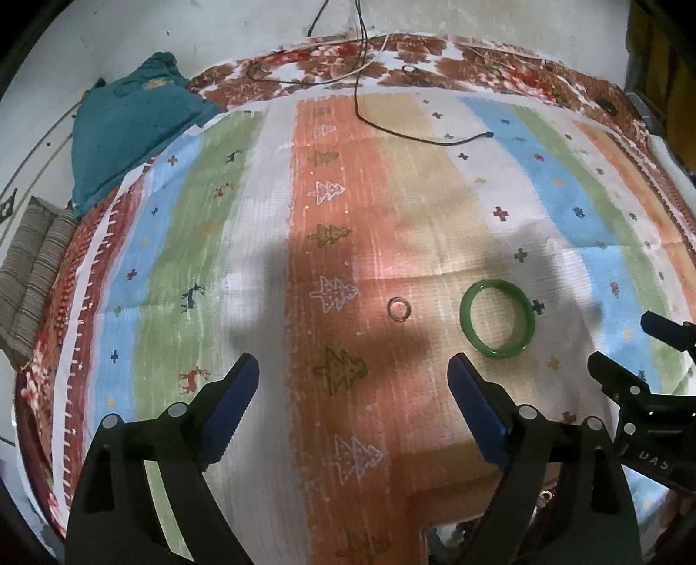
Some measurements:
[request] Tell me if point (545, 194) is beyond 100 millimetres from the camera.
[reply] yes
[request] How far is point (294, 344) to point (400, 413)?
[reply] 100 millimetres
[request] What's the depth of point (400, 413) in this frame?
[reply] 180 millimetres
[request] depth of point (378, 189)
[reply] 287 millimetres
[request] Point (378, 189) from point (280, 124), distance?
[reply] 234 millimetres
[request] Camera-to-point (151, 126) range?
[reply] 381 millimetres
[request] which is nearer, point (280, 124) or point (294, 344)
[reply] point (294, 344)
